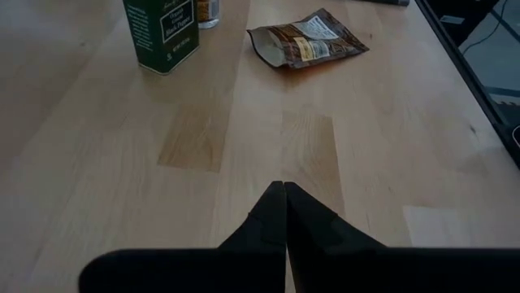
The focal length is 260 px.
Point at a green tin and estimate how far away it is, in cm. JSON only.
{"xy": [161, 19], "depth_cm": 19.9}
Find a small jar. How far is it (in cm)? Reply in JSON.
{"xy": [206, 12], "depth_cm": 27.0}
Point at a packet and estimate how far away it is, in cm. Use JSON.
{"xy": [313, 41], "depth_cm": 25.8}
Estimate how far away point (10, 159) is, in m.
0.166
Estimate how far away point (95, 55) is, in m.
0.233
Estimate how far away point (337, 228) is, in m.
0.067
